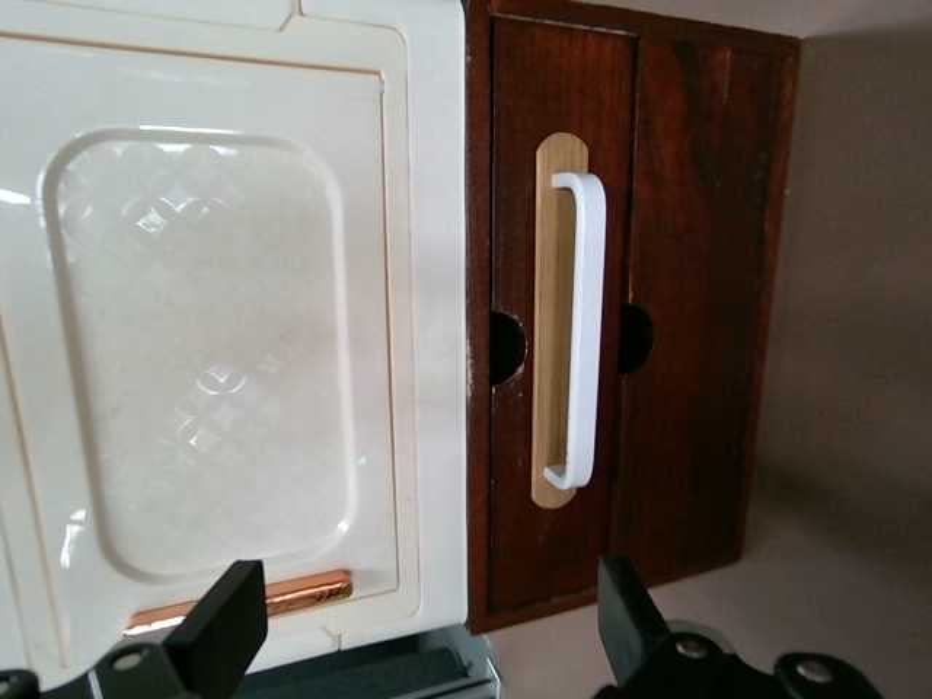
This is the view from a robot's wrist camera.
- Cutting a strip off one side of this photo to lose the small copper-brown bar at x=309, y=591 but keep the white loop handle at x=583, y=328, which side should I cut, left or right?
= left
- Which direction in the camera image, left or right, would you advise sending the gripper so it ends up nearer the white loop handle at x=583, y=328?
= right
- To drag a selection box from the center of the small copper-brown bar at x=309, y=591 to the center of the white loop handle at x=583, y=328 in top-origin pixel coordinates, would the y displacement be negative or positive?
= negative
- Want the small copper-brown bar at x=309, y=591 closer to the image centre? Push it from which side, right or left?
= left
